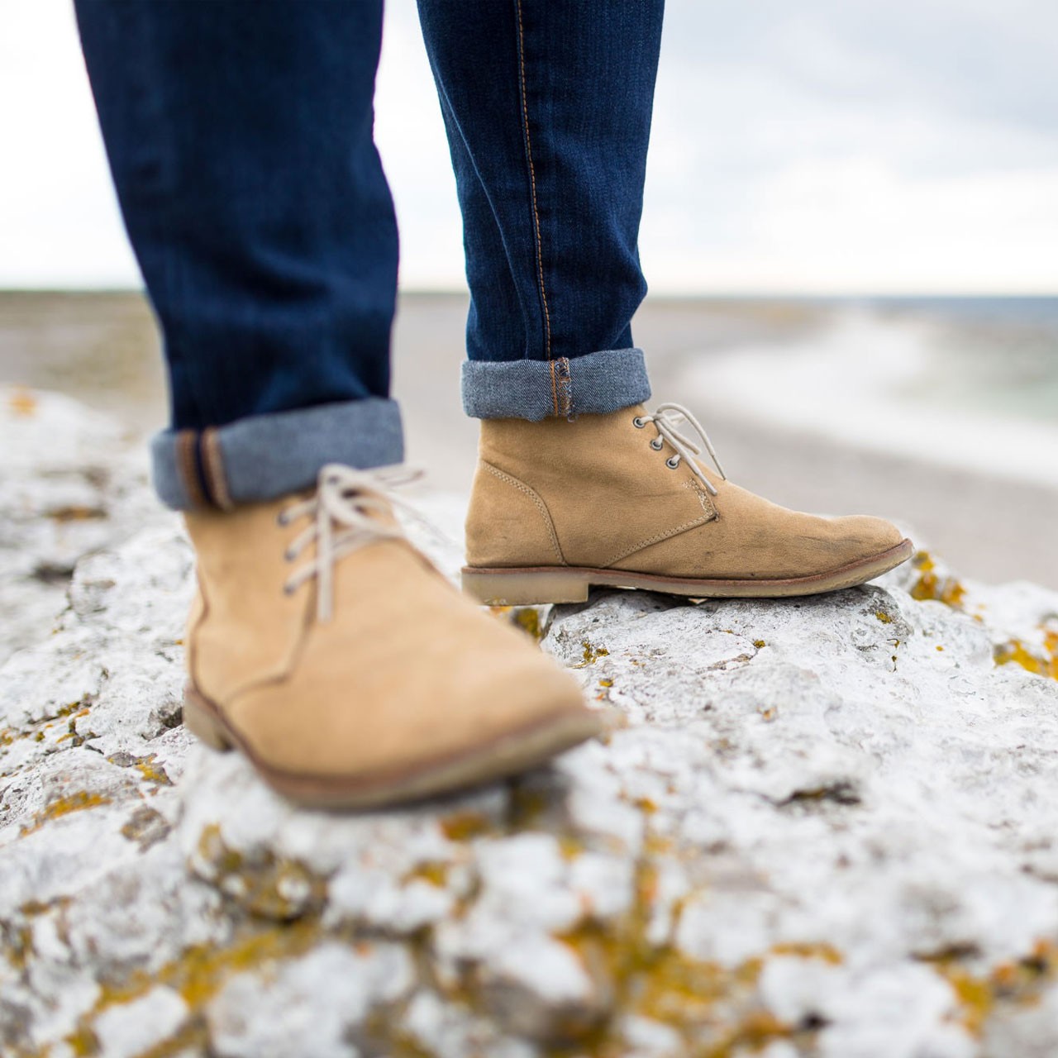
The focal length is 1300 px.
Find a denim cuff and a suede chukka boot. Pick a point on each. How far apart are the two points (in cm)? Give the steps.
Denim cuff: at (273, 452), depth ≈ 61.5 cm
Suede chukka boot: at (643, 518), depth ≈ 83.8 cm
Gap across the image ≈ 19.7 cm
Depth gap = 83.8 − 61.5 = 22.3 cm
Distance = √(gap across the image² + depth gap²) = √(19.7² + 22.3²) = 29.8 cm
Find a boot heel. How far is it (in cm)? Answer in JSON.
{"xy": [524, 586], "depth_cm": 86.7}
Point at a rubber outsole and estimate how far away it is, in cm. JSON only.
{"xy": [698, 588], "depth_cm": 84.1}
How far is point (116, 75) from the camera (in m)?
0.586
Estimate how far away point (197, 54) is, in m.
0.579
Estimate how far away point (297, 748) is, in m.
0.585
